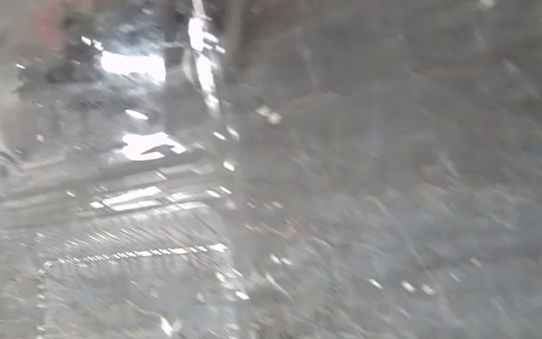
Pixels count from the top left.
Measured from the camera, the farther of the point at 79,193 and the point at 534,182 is the point at 79,193.
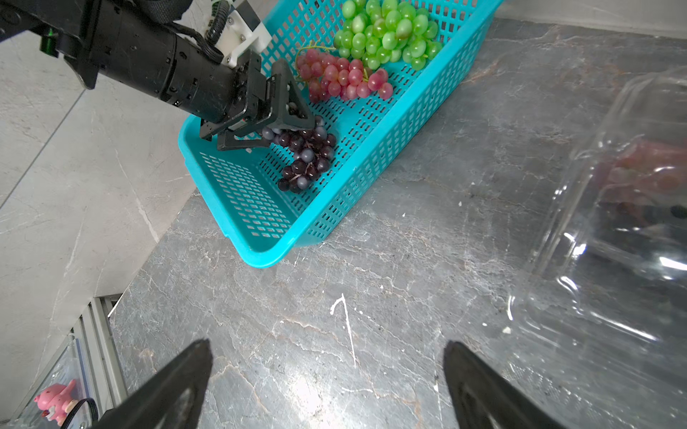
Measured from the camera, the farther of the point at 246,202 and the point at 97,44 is the point at 246,202.
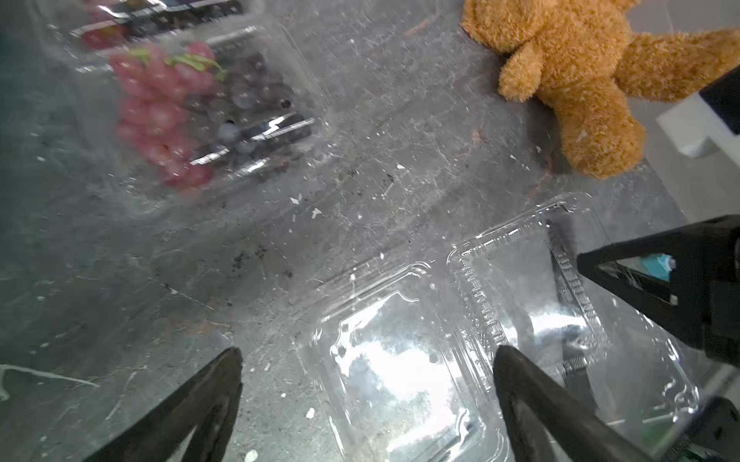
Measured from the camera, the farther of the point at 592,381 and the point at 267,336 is the point at 592,381.
